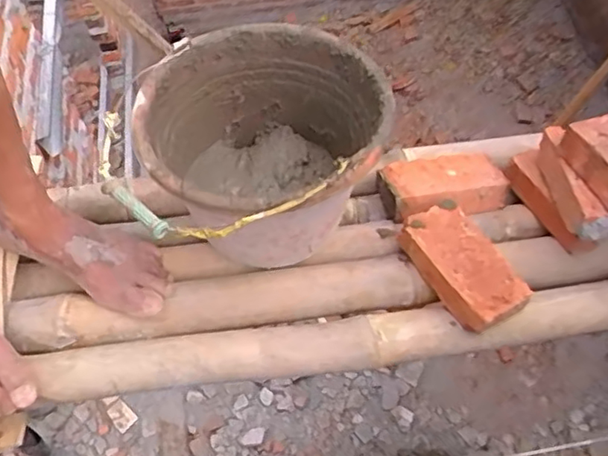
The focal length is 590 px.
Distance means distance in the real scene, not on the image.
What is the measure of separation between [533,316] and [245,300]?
0.338 m

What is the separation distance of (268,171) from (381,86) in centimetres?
18.5

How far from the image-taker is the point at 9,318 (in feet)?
2.341

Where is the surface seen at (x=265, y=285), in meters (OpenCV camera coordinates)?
(-0.048, 0.071, 0.739)

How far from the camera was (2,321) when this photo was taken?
27.99 inches

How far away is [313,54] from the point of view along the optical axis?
2.508ft

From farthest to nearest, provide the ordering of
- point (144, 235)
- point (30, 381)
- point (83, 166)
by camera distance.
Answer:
point (83, 166), point (144, 235), point (30, 381)

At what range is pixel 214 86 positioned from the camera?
30.13 inches

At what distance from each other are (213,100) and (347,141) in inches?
7.28

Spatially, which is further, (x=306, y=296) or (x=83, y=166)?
(x=83, y=166)

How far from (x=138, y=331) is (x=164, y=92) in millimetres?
288

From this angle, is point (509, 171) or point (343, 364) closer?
point (343, 364)

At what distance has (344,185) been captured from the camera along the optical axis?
59.5 cm

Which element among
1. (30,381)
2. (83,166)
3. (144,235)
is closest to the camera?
(30,381)

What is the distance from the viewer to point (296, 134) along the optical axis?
0.813 metres

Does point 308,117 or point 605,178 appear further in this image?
point 308,117

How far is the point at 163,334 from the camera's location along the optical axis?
69.7cm

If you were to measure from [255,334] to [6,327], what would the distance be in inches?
11.79

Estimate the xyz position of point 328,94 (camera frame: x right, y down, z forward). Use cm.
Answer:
(3.1, -17.1, 76.1)

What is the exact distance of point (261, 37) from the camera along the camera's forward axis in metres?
0.737

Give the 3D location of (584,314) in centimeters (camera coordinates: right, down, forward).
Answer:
(32.7, 10.0, 69.3)

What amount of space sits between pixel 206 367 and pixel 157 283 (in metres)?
0.120

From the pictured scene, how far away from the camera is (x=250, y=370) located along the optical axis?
675 millimetres
